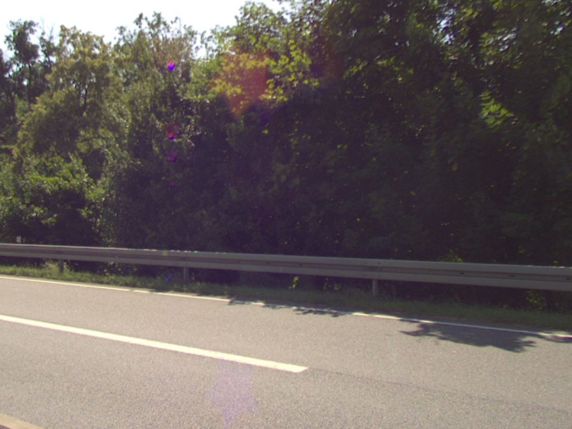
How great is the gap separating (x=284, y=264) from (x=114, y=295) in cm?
329

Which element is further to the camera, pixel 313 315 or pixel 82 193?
pixel 82 193

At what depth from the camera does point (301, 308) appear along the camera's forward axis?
1024cm

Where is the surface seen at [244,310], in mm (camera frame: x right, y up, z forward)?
(-661, -1441, 9818)

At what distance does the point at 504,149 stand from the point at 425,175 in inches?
54.3

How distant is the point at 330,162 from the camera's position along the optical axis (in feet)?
41.8

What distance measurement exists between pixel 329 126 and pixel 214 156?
3.25 m

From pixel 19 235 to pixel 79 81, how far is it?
21.1 ft

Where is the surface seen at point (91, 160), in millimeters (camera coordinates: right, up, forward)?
(-7325, 1990, 23026)

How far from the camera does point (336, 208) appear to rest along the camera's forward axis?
519 inches

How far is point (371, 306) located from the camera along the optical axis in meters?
10.2

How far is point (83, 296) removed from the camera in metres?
11.6

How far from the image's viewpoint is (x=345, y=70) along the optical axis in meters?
14.6

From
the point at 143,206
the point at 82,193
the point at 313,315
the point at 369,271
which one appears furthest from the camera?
the point at 82,193

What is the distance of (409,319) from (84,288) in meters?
6.86

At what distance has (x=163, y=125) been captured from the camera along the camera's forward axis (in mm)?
16300

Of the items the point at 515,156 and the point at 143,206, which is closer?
the point at 515,156

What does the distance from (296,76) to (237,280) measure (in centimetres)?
477

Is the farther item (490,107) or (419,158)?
(419,158)

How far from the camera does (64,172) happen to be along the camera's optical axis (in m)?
19.3

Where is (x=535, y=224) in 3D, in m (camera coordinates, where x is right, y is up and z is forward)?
(3.85, -0.15, 10.93)

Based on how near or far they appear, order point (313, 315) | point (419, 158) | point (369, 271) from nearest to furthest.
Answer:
point (313, 315), point (369, 271), point (419, 158)

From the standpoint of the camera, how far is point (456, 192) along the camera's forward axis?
1217 centimetres
